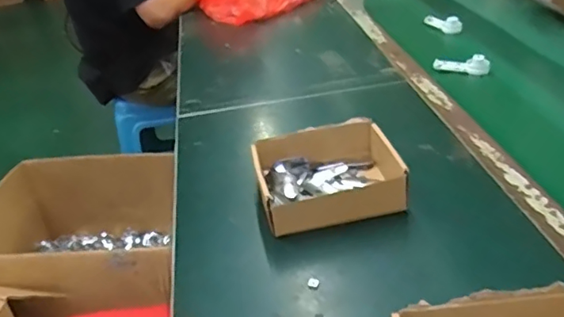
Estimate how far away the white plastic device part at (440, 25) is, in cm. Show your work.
Edge pixels: (423, 22), (462, 24)
Actual size ≈ 8.2 cm
Size in the image = √((462 - 423)² + (24 - 22)²) = 39 px
Focal length ≈ 540 px
Depth = focal length · actual size / size in the image = 540 · 8.2 / 39 = 113.5 cm
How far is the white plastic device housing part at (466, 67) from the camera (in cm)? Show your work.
Edge pixels: (432, 64), (490, 64)
Actual size ≈ 10.1 cm
Size in the image = 490 - 432 = 58 px
Depth = focal length · actual size / size in the image = 540 · 10.1 / 58 = 94.0 cm
